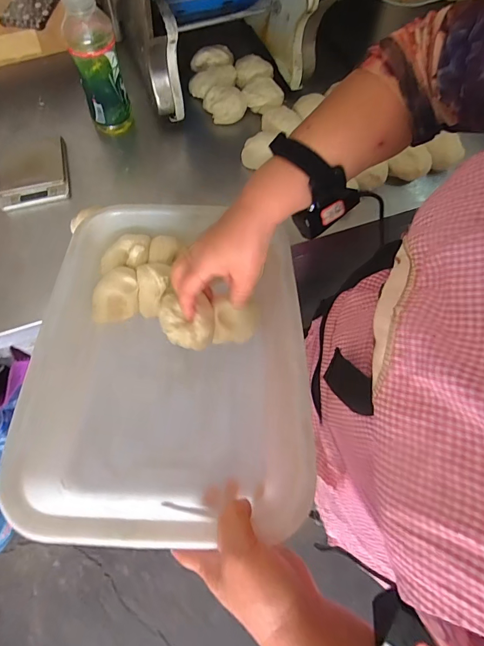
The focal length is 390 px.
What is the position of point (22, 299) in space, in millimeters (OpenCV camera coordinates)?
(-313, -41, 524)

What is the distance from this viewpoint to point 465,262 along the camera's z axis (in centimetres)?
23.1

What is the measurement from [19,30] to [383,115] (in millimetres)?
624

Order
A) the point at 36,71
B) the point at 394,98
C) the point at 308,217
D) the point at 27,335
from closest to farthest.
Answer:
the point at 394,98, the point at 308,217, the point at 27,335, the point at 36,71

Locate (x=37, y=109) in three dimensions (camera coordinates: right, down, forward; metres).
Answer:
(-0.370, -0.386, 0.595)

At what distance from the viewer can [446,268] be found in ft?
0.795

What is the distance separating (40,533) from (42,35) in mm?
741

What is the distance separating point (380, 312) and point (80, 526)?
27.9cm

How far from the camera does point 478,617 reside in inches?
8.32

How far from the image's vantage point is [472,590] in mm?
213

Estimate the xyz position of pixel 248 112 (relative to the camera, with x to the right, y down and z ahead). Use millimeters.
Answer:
(9, -377, 618)

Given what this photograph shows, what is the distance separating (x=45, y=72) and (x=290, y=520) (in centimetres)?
79.4

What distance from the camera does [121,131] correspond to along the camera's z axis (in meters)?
0.590

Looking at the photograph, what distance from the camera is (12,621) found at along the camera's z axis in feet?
3.814

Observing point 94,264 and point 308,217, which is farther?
point 94,264

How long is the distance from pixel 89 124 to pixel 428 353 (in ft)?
2.046

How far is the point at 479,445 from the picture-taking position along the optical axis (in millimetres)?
216

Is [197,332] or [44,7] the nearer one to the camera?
[197,332]

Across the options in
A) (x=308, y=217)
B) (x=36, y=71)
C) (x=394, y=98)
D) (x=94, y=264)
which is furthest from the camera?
(x=36, y=71)

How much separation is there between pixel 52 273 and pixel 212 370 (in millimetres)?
280

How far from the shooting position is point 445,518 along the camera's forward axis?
0.223 meters

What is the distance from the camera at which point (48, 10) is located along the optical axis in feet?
1.738

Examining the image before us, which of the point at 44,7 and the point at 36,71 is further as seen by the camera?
the point at 36,71
